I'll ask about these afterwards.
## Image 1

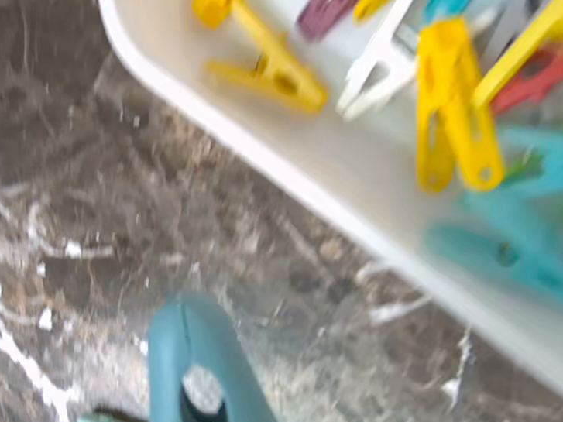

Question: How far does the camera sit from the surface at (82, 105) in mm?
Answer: 259 mm.

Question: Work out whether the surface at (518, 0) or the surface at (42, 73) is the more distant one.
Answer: The surface at (42, 73).

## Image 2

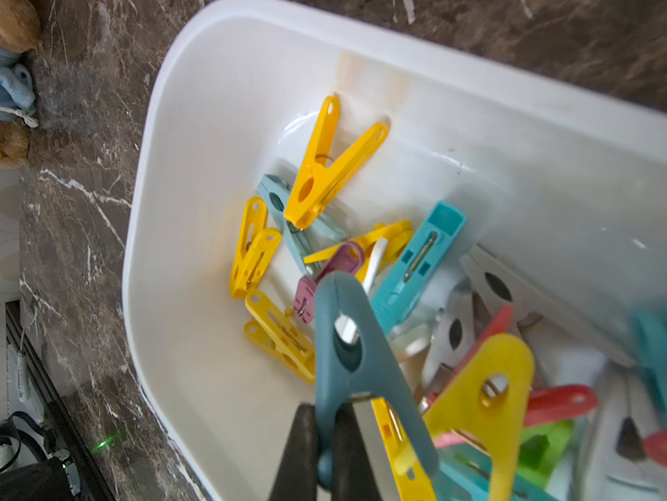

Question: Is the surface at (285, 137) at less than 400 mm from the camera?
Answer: Yes.

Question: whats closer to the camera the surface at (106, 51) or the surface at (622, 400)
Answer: The surface at (622, 400).

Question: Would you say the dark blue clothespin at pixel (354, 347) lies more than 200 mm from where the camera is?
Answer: No.

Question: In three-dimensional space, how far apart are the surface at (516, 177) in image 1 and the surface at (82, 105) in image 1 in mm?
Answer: 194 mm.

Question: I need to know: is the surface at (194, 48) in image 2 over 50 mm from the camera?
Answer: Yes.

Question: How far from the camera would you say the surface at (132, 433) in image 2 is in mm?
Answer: 316 mm.

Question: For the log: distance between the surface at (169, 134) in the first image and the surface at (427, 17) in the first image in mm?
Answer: 115 mm.

